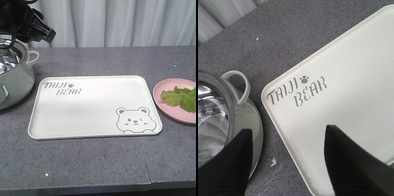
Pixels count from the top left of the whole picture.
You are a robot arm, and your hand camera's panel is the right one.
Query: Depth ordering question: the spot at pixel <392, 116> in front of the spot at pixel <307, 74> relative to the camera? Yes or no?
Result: Yes.
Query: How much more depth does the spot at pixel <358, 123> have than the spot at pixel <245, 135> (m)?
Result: Something like 0.293 m.
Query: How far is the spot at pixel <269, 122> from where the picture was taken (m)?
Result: The camera is 0.445 m from the spot at pixel <269, 122>.
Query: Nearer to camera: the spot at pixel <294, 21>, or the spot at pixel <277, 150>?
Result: The spot at pixel <277, 150> is closer to the camera.
